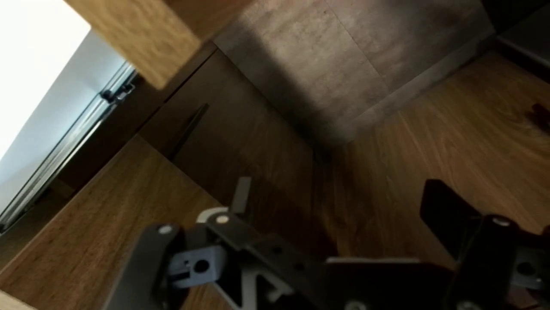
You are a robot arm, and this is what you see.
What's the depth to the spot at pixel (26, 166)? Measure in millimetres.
about 211 mm
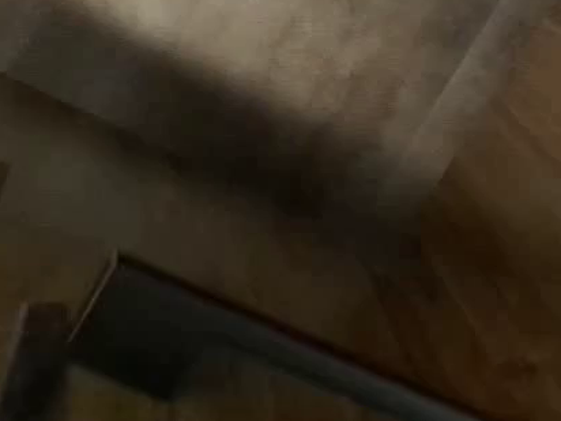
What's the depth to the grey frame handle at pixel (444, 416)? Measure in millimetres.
about 294 mm
